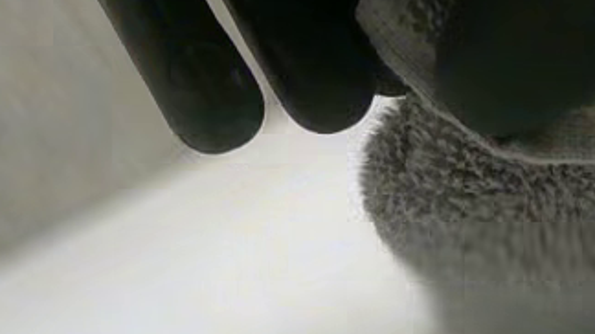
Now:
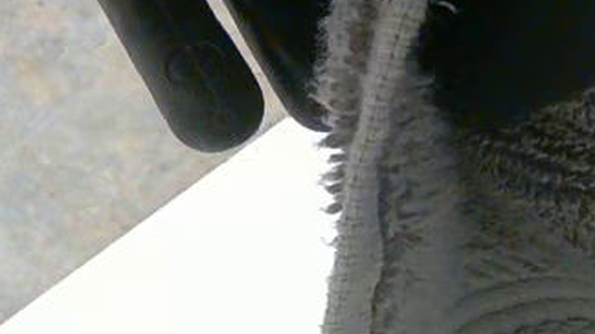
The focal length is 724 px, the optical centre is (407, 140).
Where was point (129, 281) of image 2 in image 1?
out of view
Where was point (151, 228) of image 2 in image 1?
out of view
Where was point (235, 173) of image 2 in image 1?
[40, 268]
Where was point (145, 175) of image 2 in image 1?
out of view
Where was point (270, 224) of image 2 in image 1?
out of view
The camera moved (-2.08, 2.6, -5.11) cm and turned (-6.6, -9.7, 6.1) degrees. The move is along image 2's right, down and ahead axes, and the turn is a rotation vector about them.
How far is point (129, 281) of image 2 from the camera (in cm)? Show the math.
Match in image 1: out of view, so can't triangulate
Depth ≈ 57.4 cm
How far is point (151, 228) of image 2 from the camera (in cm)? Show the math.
Match in image 1: out of view, so can't triangulate
Depth ≈ 63.6 cm
